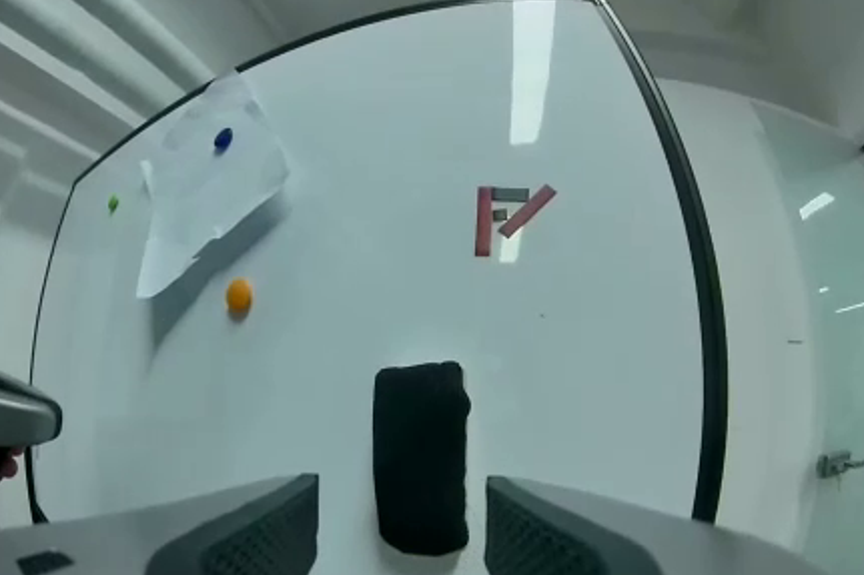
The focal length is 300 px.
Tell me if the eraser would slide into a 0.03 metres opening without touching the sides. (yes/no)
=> no
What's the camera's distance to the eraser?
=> about 0.16 metres
